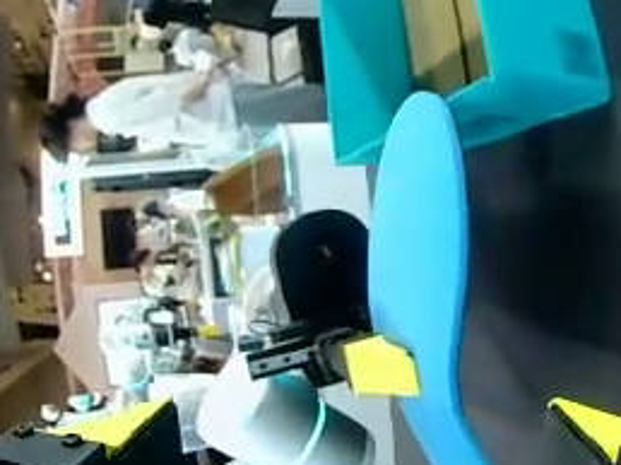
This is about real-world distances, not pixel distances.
pixel (427, 246) / pixel (71, 449) distance: 16.6 cm
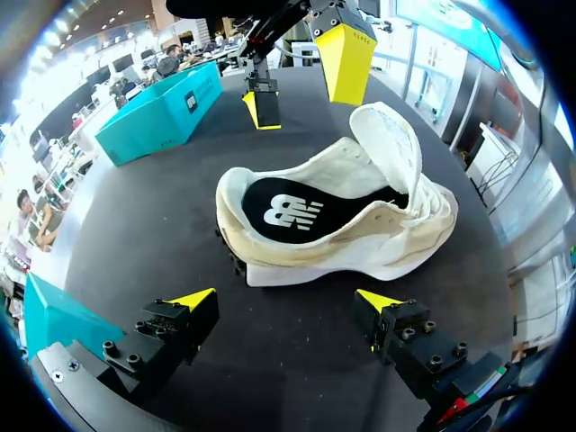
pixel (216, 281) / pixel (436, 168) distance: 42.9 cm
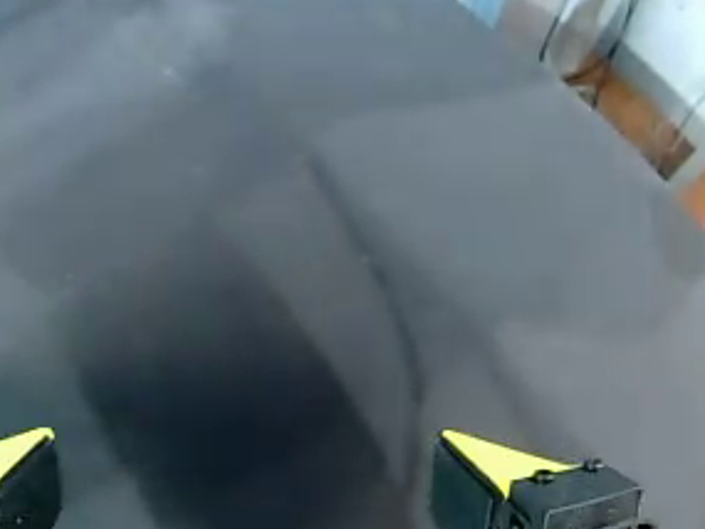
pixel (303, 302) / pixel (25, 194) distance: 24.7 cm
